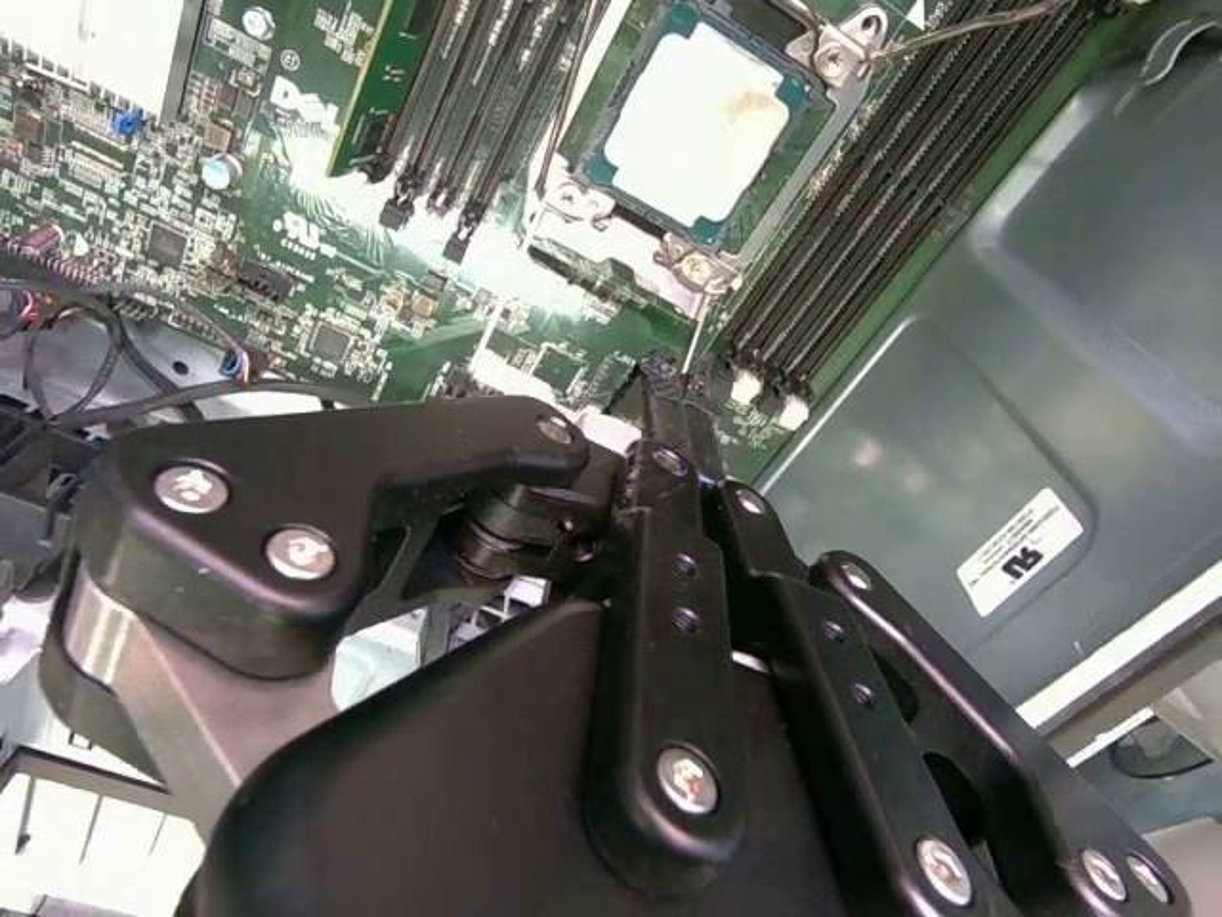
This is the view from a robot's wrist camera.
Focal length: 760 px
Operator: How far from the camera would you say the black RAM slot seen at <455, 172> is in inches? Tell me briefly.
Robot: The camera is separated from the black RAM slot seen at <455, 172> by 9.0 inches.
